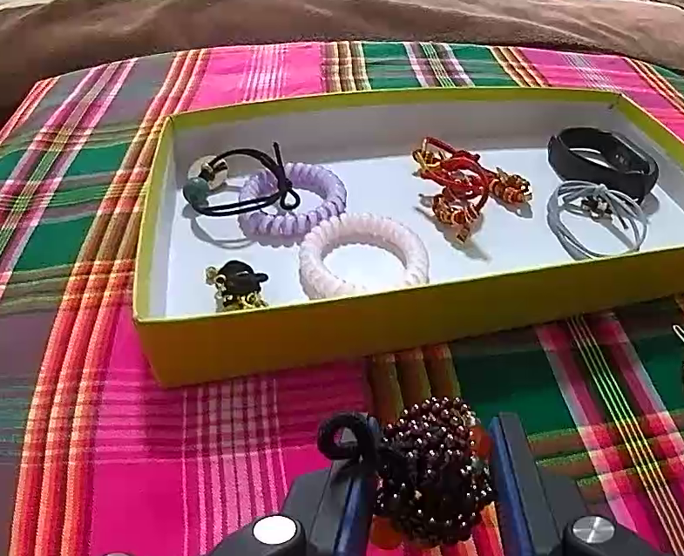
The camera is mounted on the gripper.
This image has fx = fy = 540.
what is distance of the spot at (x=672, y=121) to the camera
(Unit: centimeters) Digits only.
Answer: 34.9
Tell me if the spot at (x=68, y=452) is nearer to the camera than 20 centimeters.
Answer: yes
Depth estimate for the spot at (x=222, y=551), please. (Unit: centimeters) Digits only.
Answer: 7.4
the depth at the spot at (x=680, y=428) (centimeters)? Digits only.
Answer: 16.1
Tell me how far into the scene the spot at (x=603, y=315) sits, measured from the camera. (Unit: centimeters) Digits only.
Answer: 20.3
Can you tell how far the spot at (x=307, y=208) is from the camera (centimeters)? Digits only.
Answer: 25.2
Measure how far the spot at (x=672, y=121) and the spot at (x=603, y=315) are from each other. (Unit: centimeters) Digits only.
Answer: 25.0
